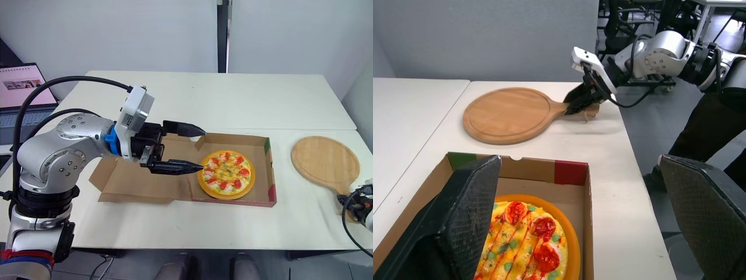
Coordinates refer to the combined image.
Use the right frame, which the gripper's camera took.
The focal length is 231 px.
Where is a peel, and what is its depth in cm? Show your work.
Pixel: (513, 113)
Edges: (463, 116), (561, 116)
Apparent size = 561 − 463 = 98 px
Real size ≈ 20.8 cm
Depth = focal length × real size / apparent size = 231 × 20.8 / 98 = 49.0 cm
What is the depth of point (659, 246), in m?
0.283
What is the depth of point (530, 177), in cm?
35.2
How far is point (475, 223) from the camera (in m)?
0.072
